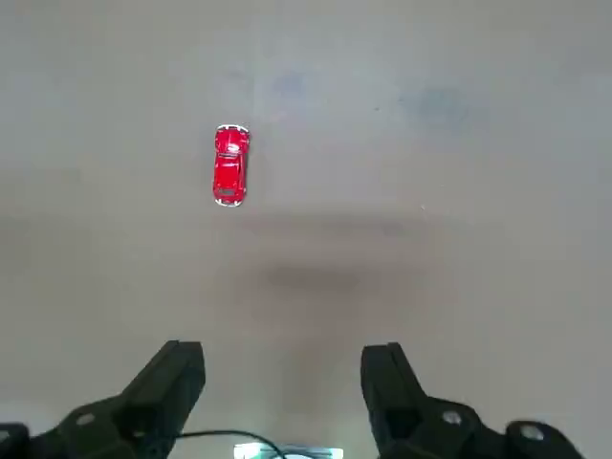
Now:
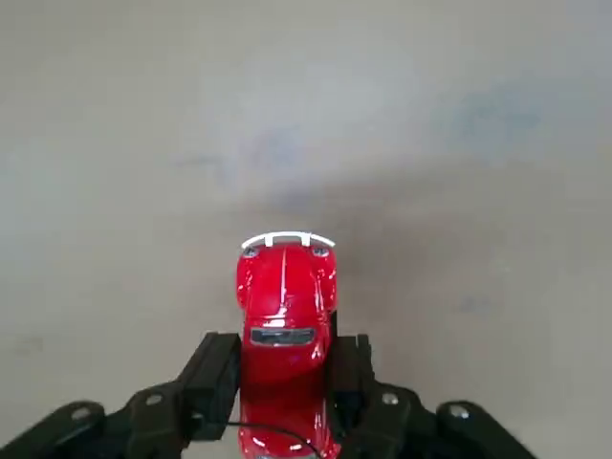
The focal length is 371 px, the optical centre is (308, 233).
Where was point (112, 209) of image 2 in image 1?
[167, 89]
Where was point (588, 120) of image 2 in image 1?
[502, 127]
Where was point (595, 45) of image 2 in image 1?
[517, 80]
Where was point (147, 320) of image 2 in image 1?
[166, 179]
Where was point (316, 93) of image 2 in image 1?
[334, 52]
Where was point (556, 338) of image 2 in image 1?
[444, 272]
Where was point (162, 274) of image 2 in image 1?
[188, 148]
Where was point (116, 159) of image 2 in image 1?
[181, 54]
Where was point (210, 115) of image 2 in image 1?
[258, 44]
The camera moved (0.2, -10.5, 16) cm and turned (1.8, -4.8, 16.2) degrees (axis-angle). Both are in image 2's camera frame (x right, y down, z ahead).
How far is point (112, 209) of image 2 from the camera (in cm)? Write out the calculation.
Match in image 1: (167, 89)
Lens distortion: small
Without the rotation = (167, 89) rotated by (-1.8, 4.8, -16.2) degrees = (171, 145)
Parallax in y = 145 - 209 = -64 px
Pixels from centre = 145 - 233 = -88 px
Depth = (focal length · move down - pixels from centre · move ahead) / parallax = (371 · (-10.5) - (-88) · 16) / (-64) = (-3895.5 - (-1408)) / (-64) = -2487.5 / (-64) = 38.9 cm
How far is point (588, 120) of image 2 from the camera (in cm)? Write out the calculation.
Match in image 1: (502, 127)
Lens distortion: small
Without the rotation = (502, 127) rotated by (-1.8, 4.8, -16.2) degrees = (503, 79)
Parallax in x = 503 - 588 = -85 px
Pixels from centre = 503 - 308 = 195 px
Depth = (focal length · move right - pixels from centre · move ahead) / parallax = (371 · 0.2 - 195 · 16) / (-85) = (74.2 - 3120) / (-85) = -3045.8 / (-85) = 35.8 cm
